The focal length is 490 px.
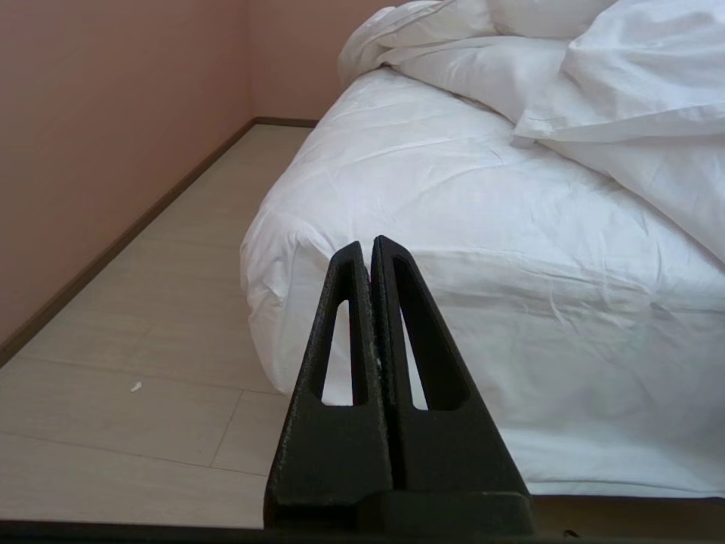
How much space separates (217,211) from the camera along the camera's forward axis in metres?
1.760

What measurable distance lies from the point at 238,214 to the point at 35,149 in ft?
2.410

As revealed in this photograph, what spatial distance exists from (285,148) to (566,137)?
1917mm

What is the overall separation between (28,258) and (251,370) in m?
0.606

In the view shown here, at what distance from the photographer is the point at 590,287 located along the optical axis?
1.589 feet

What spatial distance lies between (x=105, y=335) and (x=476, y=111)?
38.39 inches

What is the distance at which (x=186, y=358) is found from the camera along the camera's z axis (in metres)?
1.107

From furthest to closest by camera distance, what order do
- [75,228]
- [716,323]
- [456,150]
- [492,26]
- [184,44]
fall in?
[184,44] → [75,228] → [492,26] → [456,150] → [716,323]

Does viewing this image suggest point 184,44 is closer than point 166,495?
No

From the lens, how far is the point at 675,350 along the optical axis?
0.497 m

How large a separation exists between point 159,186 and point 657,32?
5.031 ft

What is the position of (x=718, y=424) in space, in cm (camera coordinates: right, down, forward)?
(36.5, 15.7, 52.8)

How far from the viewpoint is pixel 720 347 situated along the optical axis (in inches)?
19.23

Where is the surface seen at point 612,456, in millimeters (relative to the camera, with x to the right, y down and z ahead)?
(273, 204, 556)

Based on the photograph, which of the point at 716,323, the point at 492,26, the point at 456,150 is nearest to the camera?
the point at 716,323

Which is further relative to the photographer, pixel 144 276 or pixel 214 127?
pixel 214 127

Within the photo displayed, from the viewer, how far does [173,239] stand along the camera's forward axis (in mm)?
1569

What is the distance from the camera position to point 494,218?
1.702 ft

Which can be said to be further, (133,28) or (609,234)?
(133,28)

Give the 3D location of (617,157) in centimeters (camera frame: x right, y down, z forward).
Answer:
(28.0, -12.6, 56.3)

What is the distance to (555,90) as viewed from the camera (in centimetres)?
66.0

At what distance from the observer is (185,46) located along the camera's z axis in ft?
5.907

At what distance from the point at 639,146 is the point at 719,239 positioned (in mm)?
133
